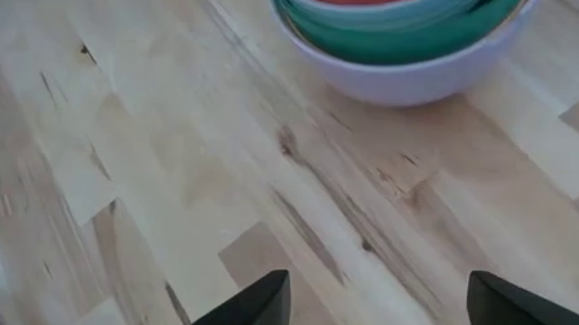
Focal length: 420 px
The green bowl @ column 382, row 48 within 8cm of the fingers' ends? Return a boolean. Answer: False
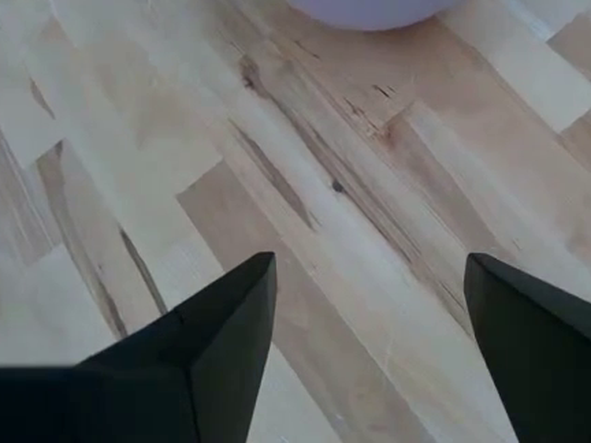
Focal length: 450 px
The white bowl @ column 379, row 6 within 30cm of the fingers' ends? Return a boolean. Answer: True
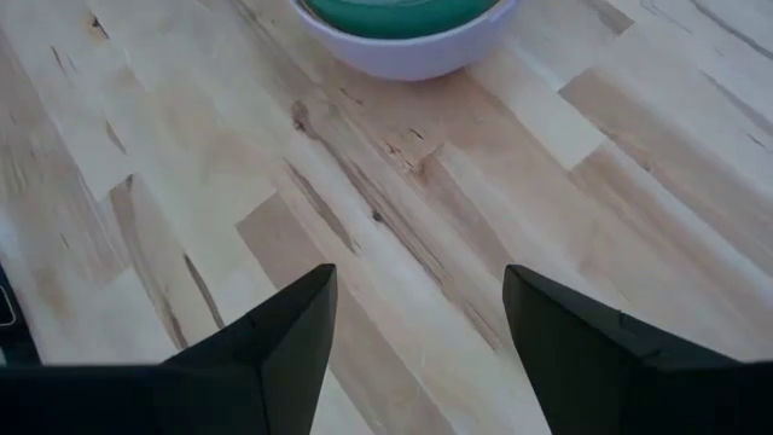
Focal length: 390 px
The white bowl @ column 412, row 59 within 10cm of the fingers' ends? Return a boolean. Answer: False
